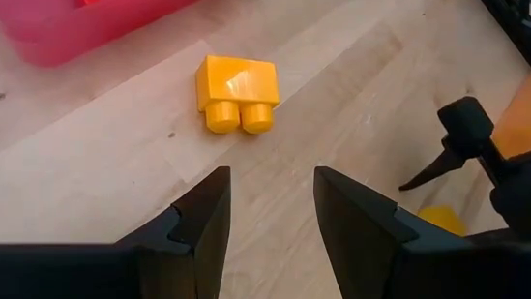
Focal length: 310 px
Width of the yellow two-stud block @ (236,80) please. Answer in inches.
3 inches
Along the viewing direction, how far away is the yellow two-stud block @ (236,80), in inches?
10 inches
